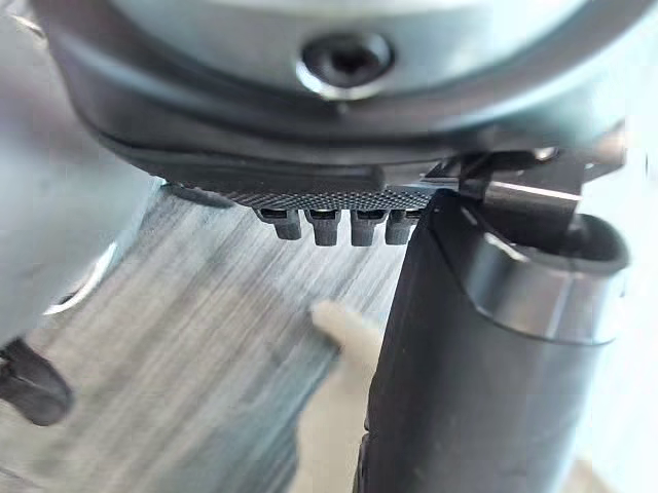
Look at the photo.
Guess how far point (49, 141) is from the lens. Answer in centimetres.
14.5 centimetres

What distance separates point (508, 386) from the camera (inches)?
2.0 inches

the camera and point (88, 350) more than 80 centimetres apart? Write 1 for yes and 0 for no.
0

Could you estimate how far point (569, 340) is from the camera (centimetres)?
4.5 centimetres

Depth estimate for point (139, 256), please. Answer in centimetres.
52.2 centimetres

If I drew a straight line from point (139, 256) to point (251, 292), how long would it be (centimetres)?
19.4 centimetres

